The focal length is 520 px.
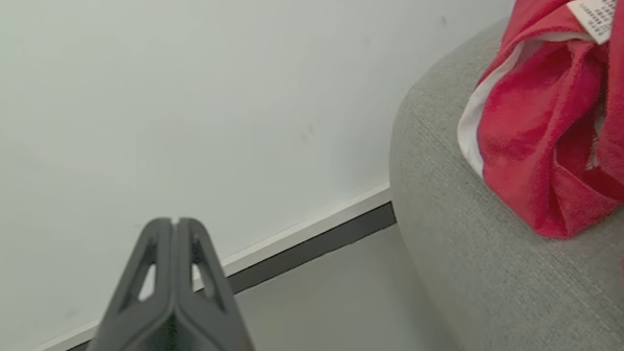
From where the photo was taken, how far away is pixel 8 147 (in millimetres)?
603

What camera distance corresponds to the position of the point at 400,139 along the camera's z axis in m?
0.439

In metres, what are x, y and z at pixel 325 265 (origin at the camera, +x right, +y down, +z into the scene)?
(0.018, 0.137, 0.793)

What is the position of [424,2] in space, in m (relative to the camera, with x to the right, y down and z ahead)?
(0.125, -0.200, 0.648)

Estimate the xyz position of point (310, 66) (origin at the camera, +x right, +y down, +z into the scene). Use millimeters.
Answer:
(-4, -134, 652)

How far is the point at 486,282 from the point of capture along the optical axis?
0.318 m

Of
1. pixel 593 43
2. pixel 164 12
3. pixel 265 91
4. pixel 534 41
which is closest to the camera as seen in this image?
pixel 593 43

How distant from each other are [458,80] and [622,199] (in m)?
0.167

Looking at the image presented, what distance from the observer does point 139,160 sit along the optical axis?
65.8cm

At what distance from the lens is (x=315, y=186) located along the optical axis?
29.20 inches

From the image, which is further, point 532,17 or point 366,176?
point 366,176

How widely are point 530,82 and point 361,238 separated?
0.537 metres

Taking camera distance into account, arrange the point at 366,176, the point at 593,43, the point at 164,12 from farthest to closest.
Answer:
the point at 366,176 → the point at 164,12 → the point at 593,43

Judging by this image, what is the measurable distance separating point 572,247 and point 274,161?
47.2cm

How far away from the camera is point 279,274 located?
31.65 inches

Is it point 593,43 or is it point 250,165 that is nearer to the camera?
point 593,43

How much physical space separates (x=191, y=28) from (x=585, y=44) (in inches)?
17.44

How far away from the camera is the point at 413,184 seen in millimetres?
408

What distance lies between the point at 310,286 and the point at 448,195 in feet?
1.469

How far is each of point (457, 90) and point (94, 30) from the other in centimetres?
40.5

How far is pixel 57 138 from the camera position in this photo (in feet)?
2.018

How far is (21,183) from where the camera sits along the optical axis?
2.068 ft
